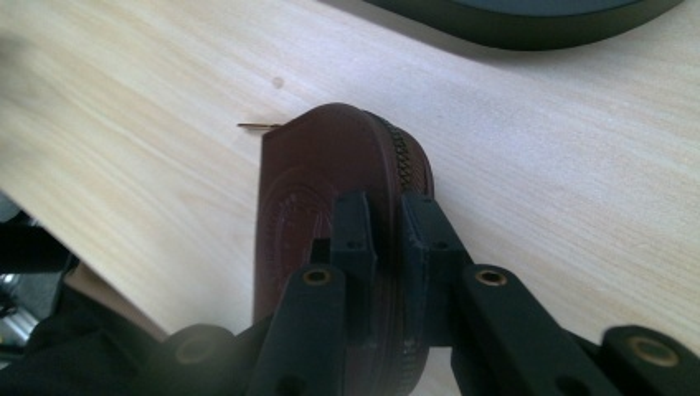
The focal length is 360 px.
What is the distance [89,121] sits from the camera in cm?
22.1

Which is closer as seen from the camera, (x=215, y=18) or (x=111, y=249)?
(x=215, y=18)

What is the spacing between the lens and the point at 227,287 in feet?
0.619

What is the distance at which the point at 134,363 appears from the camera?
0.849 ft

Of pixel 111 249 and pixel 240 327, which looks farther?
pixel 111 249

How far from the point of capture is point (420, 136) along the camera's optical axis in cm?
15.9

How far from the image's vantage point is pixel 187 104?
7.78 inches

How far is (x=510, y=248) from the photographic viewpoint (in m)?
0.148

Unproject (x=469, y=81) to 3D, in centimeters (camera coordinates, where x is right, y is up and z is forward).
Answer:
(5.2, 5.0, 15.3)

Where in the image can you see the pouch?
[306,177]

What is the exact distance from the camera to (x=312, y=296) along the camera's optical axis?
0.217ft

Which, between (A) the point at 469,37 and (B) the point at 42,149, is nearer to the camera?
(A) the point at 469,37

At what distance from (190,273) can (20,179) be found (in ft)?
0.496

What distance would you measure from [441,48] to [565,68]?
0.050 metres

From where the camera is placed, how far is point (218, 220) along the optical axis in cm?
19.1

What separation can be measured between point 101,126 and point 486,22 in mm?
220

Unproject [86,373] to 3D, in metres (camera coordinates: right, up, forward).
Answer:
(-0.192, -0.129, 0.261)

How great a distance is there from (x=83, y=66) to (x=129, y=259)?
12.5 cm
